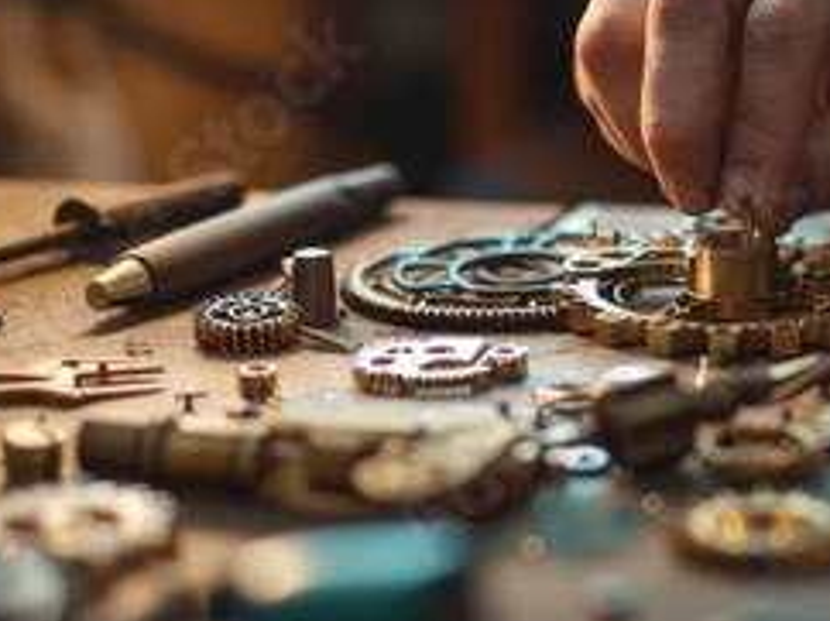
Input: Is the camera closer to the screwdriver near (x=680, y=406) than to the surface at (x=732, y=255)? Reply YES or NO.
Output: YES
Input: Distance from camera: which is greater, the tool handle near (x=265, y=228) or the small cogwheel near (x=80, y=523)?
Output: Between the tool handle near (x=265, y=228) and the small cogwheel near (x=80, y=523), the more distant from the lens is the tool handle.
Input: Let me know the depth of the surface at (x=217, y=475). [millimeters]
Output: From the lens, the surface at (x=217, y=475) is about 734 millimeters away.
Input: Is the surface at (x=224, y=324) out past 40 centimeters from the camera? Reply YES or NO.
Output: YES
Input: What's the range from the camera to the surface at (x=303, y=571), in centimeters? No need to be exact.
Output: The camera sees the surface at (x=303, y=571) at a depth of 64 centimeters.
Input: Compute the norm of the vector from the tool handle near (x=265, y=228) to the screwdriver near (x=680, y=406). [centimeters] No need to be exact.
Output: The 3D distance between the tool handle near (x=265, y=228) and the screwdriver near (x=680, y=406) comes to 24 centimeters.
